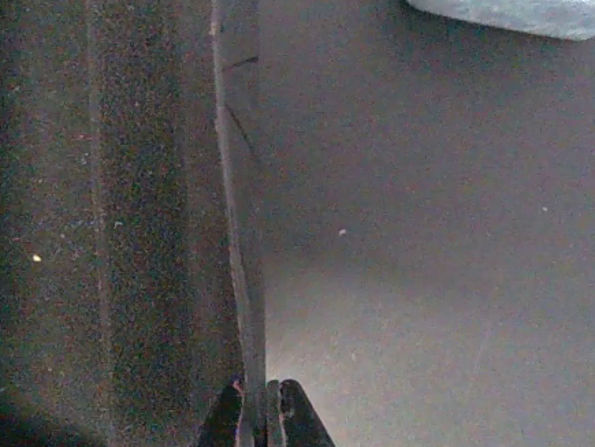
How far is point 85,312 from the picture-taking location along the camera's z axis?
155 mm

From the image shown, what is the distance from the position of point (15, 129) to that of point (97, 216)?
0.036m

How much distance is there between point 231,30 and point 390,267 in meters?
0.086

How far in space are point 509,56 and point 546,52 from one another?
1.2 cm

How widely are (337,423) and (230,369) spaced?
0.042 m

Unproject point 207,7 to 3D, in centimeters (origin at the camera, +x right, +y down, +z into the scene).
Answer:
(-2.6, -6.2, 15.1)

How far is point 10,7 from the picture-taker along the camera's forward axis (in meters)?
0.147

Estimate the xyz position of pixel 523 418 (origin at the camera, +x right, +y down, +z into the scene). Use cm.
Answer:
(7.3, 6.4, 18.0)

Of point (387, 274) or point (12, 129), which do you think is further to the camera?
point (387, 274)

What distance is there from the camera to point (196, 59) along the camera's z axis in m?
0.151

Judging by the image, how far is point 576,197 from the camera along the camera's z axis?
17.9 centimetres

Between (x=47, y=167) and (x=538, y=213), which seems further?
(x=538, y=213)

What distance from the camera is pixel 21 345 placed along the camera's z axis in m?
0.154

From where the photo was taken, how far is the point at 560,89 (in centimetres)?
17.6

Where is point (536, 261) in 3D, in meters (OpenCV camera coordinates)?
(0.076, 0.012, 0.178)

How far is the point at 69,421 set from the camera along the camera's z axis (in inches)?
6.14

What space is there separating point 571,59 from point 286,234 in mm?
105

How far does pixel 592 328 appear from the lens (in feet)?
0.597

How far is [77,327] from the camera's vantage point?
0.508 feet

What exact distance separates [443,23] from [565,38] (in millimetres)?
39

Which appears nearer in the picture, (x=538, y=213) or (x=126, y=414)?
(x=126, y=414)
